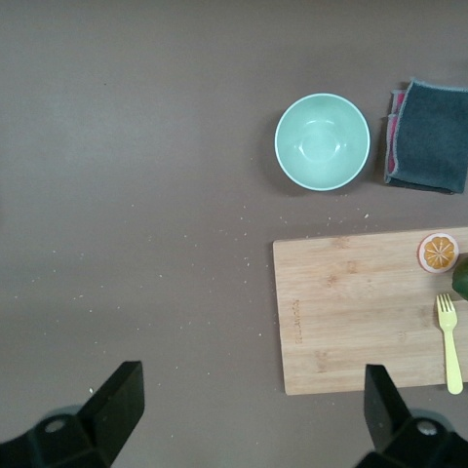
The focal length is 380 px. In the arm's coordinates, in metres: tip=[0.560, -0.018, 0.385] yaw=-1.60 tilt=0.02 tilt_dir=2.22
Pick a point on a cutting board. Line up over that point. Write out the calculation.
Cutting board: at (356, 294)
Going straight down, the gripper lands at: (276, 243)
Error right in the picture ≈ 0.113 m
Error up in the picture ≈ -0.078 m
Picture right, in the arm's axes = (cos(yaw), sin(yaw)) = (cos(-1.60), sin(-1.60)) = (-0.029, -1.000)
Picture up, in the arm's axes = (-sin(yaw), cos(yaw)) = (1.000, -0.029)
Move = error right × picture right + error up × picture up = 0.113 × (-0.029, -1.000) + (-0.078) × (1.000, -0.029) = (-0.081, -0.111) m
New position = tip + move = (0.560, -0.018) + (-0.081, -0.111) = (0.479, -0.129) m
Length of the move = √((-0.081)² + (-0.111)²) = 0.137 m
Lined up to begin with (within 0.02 m)? 0.137 ≥ 0.02, so no
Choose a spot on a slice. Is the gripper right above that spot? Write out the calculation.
Slice: at (439, 251)
Going straight down, the gripper lands at: (276, 243)
Error right in the picture ≈ 0.228 m
Error up in the picture ≈ -0.013 m
Picture right, in the arm's axes = (cos(yaw), sin(yaw)) = (cos(-1.60), sin(-1.60)) = (-0.029, -1.000)
Picture up, in the arm's axes = (-sin(yaw), cos(yaw)) = (1.000, -0.029)
Move = error right × picture right + error up × picture up = 0.228 × (-0.029, -1.000) + (-0.013) × (1.000, -0.029) = (-0.020, -0.228) m
New position = tip + move = (0.560, -0.018) + (-0.020, -0.228) = (0.540, -0.246) m
Length of the move = √((-0.020)² + (-0.228)²) = 0.229 m
Lined up (within 0.02 m)? 0.229 ≥ 0.02, so no
